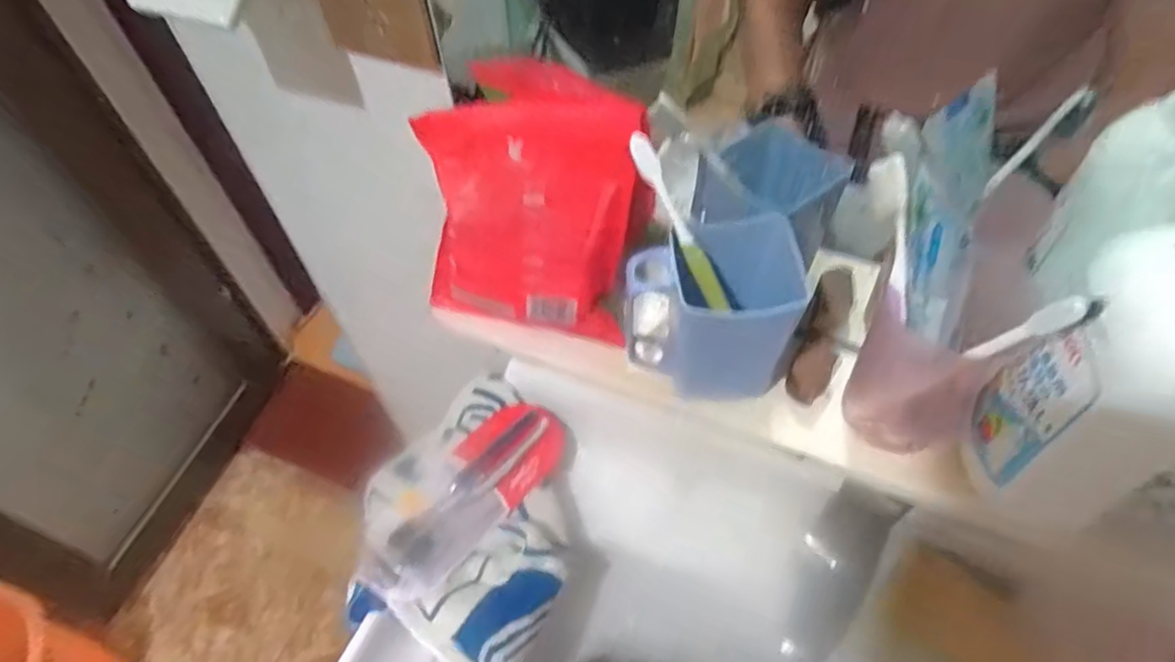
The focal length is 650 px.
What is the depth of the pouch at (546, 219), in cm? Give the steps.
Edge pixels: (527, 56), (527, 325)
True size across the view ≈ 18.4 cm
Apparent size = 325 - 56 = 269 px
Depth = focal length * true size / apparent size = 650 * 18.4 / 269 = 44.5 cm
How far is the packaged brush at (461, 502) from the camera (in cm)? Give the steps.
Edge pixels: (358, 582), (536, 405)
True size across the view ≈ 23.4 cm
Apparent size = sqrt((536 - 358)^2 + (582 - 405)^2) = 251 px
Depth = focal length * true size / apparent size = 650 * 23.4 / 251 = 60.6 cm
